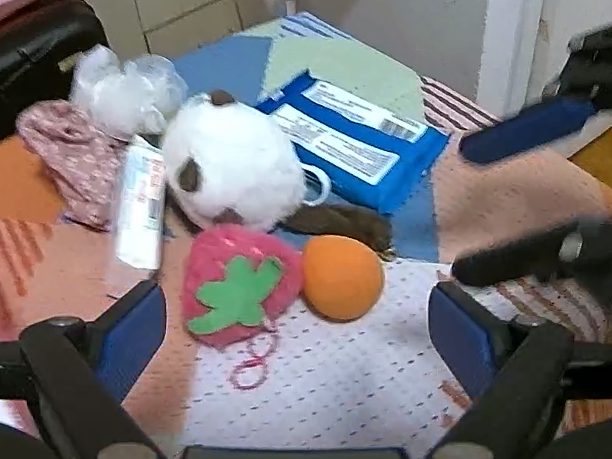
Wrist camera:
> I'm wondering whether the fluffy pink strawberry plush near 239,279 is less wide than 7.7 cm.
Yes.
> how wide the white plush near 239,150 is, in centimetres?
The white plush near 239,150 measures 7.5 cm across.
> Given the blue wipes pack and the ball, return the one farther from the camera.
Between the blue wipes pack and the ball, the more distant from the lens is the blue wipes pack.
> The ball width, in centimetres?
The physical width of the ball comes out to 4.0 cm.
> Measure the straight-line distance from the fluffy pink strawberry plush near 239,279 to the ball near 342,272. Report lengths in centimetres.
Measured point to point, the fluffy pink strawberry plush near 239,279 and the ball near 342,272 are 5.0 cm apart.
